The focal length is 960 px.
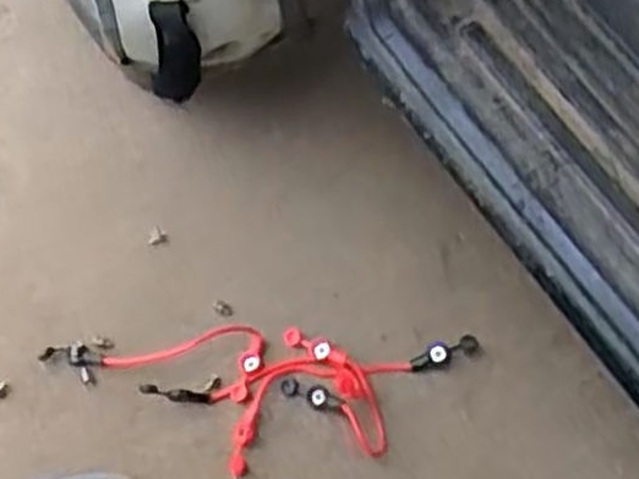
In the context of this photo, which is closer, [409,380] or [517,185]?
[517,185]

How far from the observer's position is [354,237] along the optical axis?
0.775 m

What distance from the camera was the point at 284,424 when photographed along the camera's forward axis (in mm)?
705

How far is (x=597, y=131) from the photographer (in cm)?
52.9

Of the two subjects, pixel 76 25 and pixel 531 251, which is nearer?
pixel 531 251

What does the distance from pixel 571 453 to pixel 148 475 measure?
1.012ft

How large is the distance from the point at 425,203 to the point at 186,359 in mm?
229

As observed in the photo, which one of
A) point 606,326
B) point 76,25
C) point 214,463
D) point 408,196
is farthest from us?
point 76,25

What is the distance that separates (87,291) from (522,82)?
39.5 cm

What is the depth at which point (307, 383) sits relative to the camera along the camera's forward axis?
2.344 ft

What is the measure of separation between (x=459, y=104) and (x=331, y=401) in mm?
257

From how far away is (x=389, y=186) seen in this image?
78.7 centimetres

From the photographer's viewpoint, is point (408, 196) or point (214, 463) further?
point (408, 196)

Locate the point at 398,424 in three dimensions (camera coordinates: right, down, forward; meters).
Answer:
(0.058, 0.135, 0.697)

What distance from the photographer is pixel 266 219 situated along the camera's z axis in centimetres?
79.3

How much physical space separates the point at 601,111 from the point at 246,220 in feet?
1.123

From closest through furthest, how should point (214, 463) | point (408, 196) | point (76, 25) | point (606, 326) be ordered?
point (606, 326)
point (214, 463)
point (408, 196)
point (76, 25)

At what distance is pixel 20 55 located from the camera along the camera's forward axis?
879 millimetres

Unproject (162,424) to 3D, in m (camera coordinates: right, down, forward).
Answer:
(-0.118, 0.139, 0.715)

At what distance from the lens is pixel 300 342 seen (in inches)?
28.75

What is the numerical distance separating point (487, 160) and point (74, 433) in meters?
0.383

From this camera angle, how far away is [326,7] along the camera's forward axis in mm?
756

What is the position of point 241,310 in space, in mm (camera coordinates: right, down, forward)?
(-61, 56, 753)
